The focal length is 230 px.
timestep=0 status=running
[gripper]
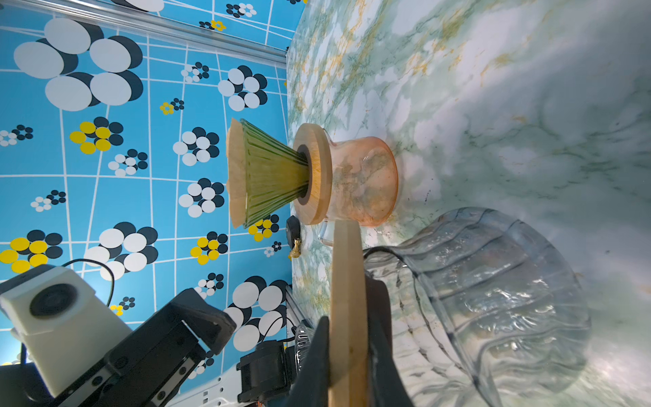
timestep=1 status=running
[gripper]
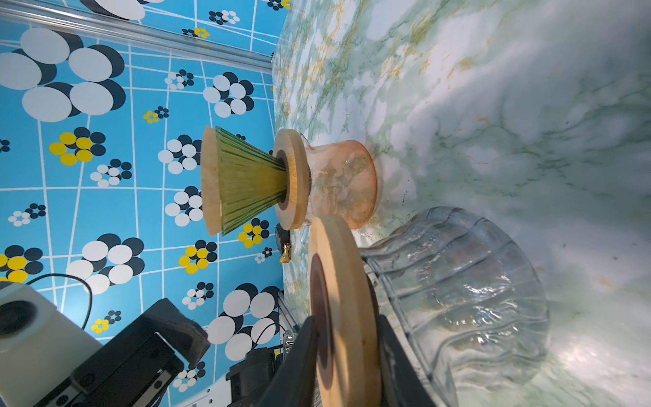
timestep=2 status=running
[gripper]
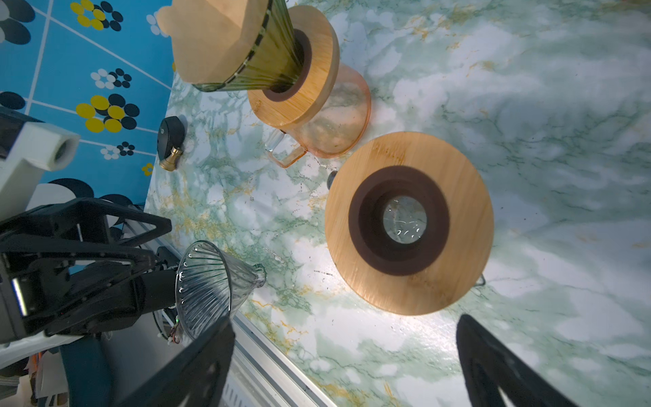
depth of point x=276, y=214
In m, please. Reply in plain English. The depth of point x=276, y=214 is 0.330 meters.
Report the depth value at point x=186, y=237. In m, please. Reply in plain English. From where the picture was taken, point x=186, y=237 is about 0.443 meters away.
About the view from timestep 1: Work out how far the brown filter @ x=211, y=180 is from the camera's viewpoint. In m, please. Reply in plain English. From where the picture was taken, the brown filter @ x=211, y=180 is about 0.174 meters away.
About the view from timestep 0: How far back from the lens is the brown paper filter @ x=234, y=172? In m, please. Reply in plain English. The range from the camera to the brown paper filter @ x=234, y=172 is 0.173 meters.
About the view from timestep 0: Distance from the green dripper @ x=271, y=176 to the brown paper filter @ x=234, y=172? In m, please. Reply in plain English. The segment joining the brown paper filter @ x=234, y=172 and the green dripper @ x=271, y=176 has a length of 0.030 meters.
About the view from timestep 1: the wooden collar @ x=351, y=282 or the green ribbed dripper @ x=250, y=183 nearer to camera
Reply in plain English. Checking the wooden collar @ x=351, y=282 against the green ribbed dripper @ x=250, y=183, the one with less depth is the wooden collar.
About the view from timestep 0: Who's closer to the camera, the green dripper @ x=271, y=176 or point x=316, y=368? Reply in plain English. Between the green dripper @ x=271, y=176 and point x=316, y=368, the one more in the foreground is point x=316, y=368.
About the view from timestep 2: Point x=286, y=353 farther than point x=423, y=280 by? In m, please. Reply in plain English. Point x=286, y=353 sits deeper in the scene than point x=423, y=280, by 0.178 meters.
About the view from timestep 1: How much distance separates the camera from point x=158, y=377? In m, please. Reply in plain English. From the lens, point x=158, y=377 is about 0.210 meters away.
